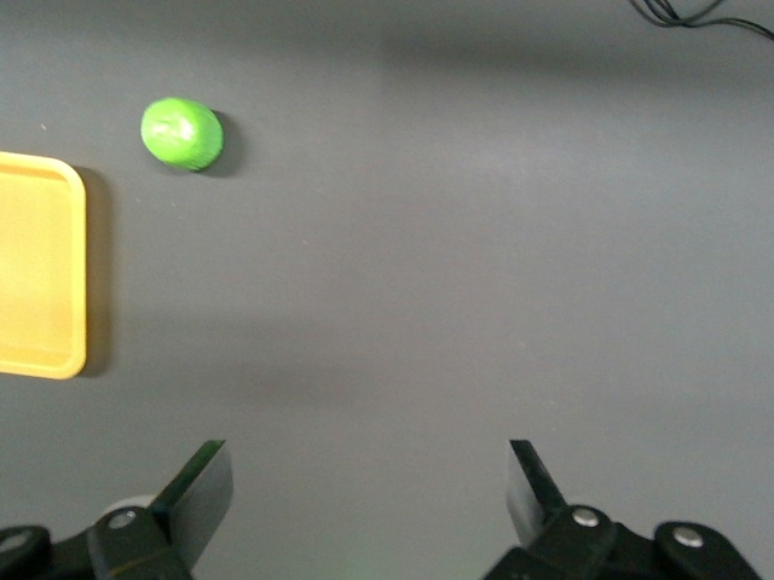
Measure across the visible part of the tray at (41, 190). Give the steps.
Real span ≈ 26.6 cm
Opposite edges: (42, 157), (42, 376)
Span in the image = 376 - 157 = 219 px
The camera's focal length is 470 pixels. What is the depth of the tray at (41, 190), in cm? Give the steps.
Depth = focal length × real span / span in the image = 470 × 26.6 / 219 = 57.1 cm
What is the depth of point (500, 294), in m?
0.569
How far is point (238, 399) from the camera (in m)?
0.602
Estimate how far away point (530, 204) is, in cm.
54.8
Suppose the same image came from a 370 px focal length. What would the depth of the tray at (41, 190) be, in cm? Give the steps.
Depth = focal length × real span / span in the image = 370 × 26.6 / 219 = 44.9 cm
